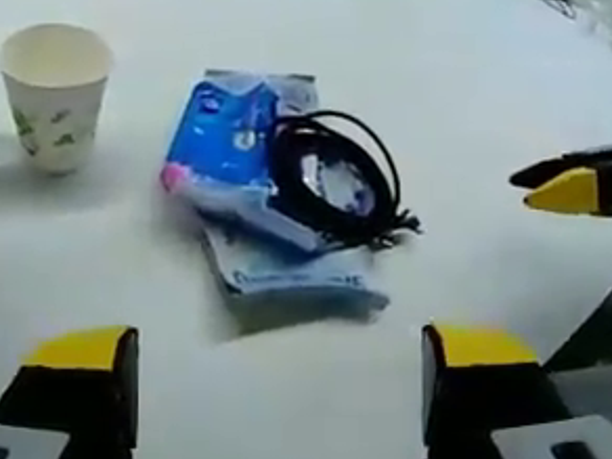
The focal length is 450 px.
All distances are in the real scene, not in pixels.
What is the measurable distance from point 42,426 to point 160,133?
27.3 centimetres

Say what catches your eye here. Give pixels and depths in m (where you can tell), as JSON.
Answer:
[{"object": "black cable coil", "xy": [328, 179]}, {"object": "blue tissue packs", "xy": [237, 141], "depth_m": 0.305}, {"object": "bench", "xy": [478, 57], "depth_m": 0.607}]

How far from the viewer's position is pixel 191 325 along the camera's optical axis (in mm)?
238

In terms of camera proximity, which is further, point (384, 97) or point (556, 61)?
point (556, 61)

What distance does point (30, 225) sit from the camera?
23.2cm

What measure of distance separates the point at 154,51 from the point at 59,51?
154mm

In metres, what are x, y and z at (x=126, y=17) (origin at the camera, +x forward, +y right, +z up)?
(0.381, -0.181, 0.206)

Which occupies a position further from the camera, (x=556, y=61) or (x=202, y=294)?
(x=556, y=61)

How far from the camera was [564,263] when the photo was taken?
0.381 m

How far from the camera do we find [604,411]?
223 mm

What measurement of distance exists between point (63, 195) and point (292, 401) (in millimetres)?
185

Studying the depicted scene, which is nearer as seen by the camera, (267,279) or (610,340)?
(267,279)

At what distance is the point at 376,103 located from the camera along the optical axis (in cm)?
43.0

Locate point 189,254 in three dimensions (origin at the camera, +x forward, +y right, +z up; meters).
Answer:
(0.264, -0.070, -0.017)

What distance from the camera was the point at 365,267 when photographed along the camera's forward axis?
0.965ft

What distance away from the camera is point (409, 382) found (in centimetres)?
26.1

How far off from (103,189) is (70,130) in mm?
48

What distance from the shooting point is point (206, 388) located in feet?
0.723
